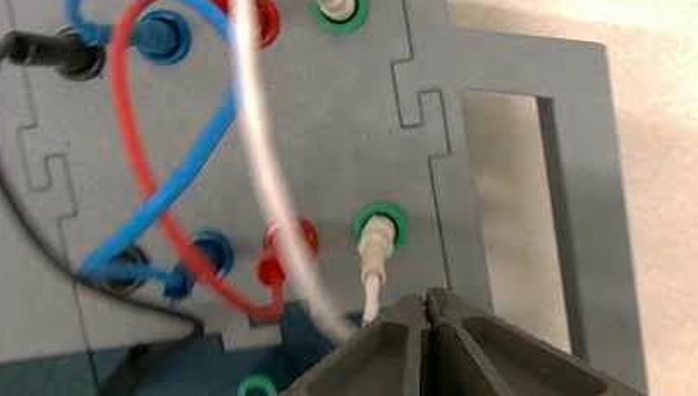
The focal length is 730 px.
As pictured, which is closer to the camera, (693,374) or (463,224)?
(463,224)

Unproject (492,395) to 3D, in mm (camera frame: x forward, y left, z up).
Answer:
(90, -18, -24)

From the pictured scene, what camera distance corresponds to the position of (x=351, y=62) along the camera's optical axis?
0.19 meters

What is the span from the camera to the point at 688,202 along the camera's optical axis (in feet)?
0.88

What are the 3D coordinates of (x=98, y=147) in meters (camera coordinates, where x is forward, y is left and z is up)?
(0.198, 0.067, 0.014)

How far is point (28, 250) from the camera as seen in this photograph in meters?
0.21

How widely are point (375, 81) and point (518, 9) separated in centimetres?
10.3

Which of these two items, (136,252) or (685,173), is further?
(685,173)

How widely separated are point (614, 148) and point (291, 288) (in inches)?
3.62

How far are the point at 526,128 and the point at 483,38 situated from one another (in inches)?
3.78

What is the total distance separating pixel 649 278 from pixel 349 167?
5.78 inches

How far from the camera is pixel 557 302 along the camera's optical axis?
11.10 inches

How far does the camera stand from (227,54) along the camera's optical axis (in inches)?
7.49

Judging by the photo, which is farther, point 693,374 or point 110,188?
point 693,374

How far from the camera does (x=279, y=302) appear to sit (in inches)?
7.83

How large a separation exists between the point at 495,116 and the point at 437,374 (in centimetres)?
16.4

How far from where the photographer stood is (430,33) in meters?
0.18

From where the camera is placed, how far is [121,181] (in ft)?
0.65

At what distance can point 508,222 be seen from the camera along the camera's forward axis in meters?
0.28

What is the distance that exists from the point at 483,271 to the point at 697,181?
0.12 m

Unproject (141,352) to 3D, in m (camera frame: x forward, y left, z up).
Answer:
(0.206, 0.057, -0.043)
